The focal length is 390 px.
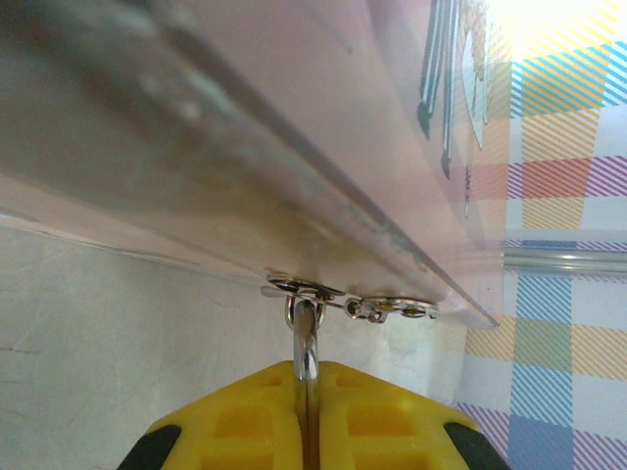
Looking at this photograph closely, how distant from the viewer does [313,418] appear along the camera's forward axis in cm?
7.2

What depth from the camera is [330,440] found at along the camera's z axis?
58 millimetres

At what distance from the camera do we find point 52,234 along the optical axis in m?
0.088

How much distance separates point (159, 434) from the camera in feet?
0.197

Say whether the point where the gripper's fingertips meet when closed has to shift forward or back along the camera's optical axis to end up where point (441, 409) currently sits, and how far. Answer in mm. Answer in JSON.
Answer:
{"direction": "back", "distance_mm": 26}

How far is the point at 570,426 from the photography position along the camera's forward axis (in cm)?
59.7

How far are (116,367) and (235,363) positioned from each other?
5.1 cm

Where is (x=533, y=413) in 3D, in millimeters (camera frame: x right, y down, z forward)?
(371, 292, 626)

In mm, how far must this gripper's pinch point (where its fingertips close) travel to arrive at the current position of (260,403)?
25

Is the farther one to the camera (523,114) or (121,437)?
(523,114)

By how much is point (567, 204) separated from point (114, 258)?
0.713 m

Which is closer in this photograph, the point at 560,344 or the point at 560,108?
the point at 560,108

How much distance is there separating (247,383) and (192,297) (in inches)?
2.26

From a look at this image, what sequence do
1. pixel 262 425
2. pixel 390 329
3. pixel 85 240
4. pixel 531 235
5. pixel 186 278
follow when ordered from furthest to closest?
pixel 531 235, pixel 390 329, pixel 186 278, pixel 85 240, pixel 262 425

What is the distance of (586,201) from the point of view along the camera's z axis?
0.611m

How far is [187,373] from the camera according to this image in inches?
4.97

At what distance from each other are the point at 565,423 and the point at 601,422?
0.047 meters

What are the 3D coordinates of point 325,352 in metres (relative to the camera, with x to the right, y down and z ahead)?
(0.010, 0.064, 0.212)

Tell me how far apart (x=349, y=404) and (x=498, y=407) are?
0.712 metres

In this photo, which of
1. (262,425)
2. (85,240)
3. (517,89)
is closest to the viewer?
(262,425)

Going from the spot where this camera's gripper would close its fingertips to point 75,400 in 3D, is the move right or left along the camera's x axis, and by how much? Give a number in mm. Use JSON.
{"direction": "left", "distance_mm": 59}

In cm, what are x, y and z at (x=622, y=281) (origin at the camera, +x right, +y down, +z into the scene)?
(56.3, 8.1, 68.1)

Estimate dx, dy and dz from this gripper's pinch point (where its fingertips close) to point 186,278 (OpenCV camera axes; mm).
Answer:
(-40, -21, 32)

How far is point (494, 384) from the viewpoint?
0.672 m

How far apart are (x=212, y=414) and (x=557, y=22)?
1.706 feet

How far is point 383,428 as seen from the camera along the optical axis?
72mm

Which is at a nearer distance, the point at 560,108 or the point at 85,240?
the point at 85,240
